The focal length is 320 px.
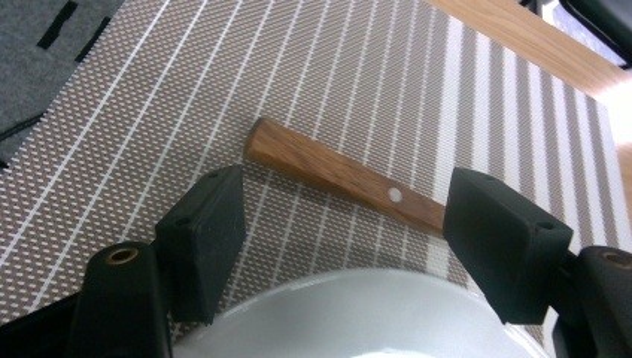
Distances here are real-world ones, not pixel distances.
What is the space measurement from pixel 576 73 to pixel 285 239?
26.1cm

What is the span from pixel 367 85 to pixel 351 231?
7.5 cm

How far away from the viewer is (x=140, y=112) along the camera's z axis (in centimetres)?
11.9

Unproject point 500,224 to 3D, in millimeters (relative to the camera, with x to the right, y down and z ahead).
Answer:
(45, 11, 78)

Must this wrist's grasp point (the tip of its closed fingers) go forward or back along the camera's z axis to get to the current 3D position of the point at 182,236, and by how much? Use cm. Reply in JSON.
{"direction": "back", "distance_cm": 4.9}

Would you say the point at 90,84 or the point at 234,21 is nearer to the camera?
the point at 90,84

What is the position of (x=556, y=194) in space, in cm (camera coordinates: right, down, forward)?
(14.0, 0.9, 18.7)

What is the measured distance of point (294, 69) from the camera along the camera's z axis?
0.491 feet

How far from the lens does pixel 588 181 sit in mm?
202

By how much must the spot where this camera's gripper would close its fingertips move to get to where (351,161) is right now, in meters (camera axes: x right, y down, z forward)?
(0.004, -0.014, 0.014)

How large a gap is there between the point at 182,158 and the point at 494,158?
15.8 centimetres

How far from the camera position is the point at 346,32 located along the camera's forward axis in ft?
0.556

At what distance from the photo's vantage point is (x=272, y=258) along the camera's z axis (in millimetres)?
118

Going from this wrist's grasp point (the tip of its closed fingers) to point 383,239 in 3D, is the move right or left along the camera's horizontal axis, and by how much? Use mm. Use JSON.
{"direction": "right", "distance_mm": 19}

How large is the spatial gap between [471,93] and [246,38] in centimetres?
13.1

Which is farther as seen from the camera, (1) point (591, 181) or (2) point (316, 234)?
(1) point (591, 181)

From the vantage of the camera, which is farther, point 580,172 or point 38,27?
point 38,27

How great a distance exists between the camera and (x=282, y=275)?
118mm

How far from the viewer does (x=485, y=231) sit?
0.084 meters

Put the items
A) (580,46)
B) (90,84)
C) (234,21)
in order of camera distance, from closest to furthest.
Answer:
(90,84) → (234,21) → (580,46)

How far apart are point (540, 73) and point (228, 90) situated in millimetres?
215

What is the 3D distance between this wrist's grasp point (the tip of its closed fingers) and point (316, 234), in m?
0.022

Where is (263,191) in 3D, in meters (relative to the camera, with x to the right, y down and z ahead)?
(-0.020, 0.005, 0.125)

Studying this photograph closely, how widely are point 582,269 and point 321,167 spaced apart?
81mm

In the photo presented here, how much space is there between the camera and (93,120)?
0.113 m

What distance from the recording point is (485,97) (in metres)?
0.192

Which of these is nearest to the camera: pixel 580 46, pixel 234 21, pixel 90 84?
pixel 90 84
